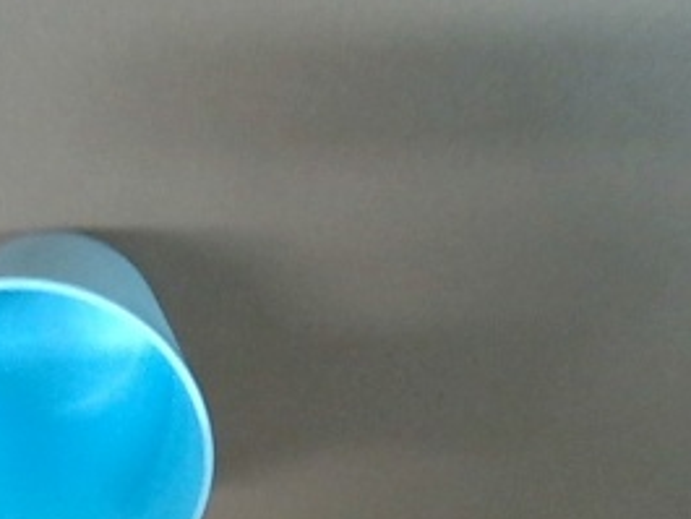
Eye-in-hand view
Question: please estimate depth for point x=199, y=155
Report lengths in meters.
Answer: Approximately 0.270 m

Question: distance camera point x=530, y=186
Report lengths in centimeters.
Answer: Approximately 29.3 cm

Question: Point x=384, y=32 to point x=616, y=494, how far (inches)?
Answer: Approximately 6.2 in

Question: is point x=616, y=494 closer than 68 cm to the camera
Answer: Yes

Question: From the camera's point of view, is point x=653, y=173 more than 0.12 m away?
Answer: Yes

